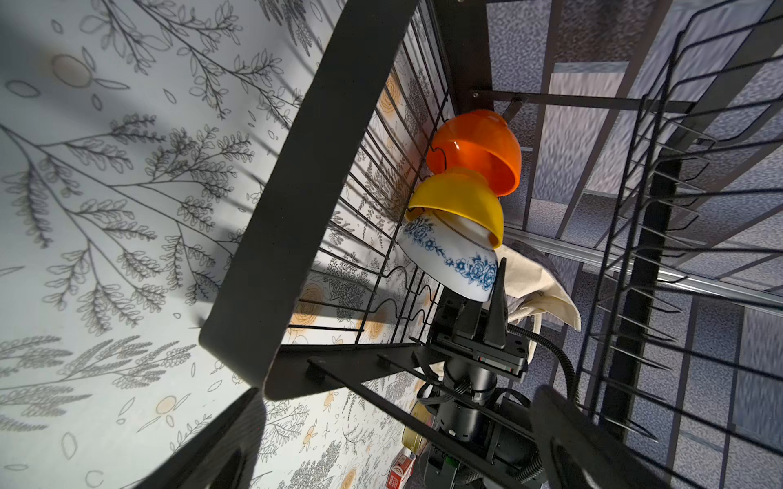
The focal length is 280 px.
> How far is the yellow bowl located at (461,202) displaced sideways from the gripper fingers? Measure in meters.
right by 0.061 meters
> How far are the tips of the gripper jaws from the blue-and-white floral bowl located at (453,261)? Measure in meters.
0.156 meters
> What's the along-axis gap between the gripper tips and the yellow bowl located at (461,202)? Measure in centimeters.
18.0 centimeters
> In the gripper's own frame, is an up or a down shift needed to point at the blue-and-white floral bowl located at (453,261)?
down
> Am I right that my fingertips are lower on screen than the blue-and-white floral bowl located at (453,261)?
yes
